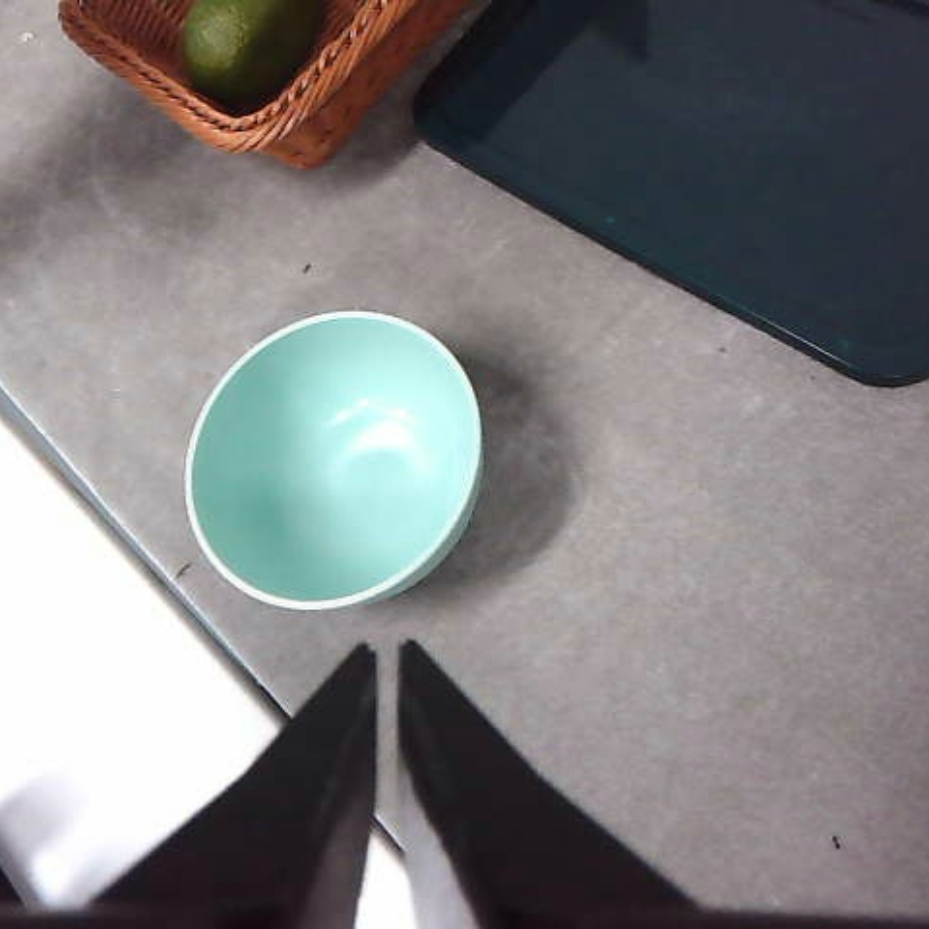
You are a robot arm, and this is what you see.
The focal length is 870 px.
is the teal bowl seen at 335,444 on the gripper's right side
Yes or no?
No.
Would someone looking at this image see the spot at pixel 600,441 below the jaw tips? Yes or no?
No.
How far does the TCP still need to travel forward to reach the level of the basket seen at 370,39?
~325 millimetres.
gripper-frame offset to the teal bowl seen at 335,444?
Left: 22 millimetres, down: 61 millimetres and forward: 261 millimetres.
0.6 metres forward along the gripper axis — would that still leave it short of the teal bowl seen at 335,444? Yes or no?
No.
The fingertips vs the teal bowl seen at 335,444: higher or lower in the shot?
Lower.
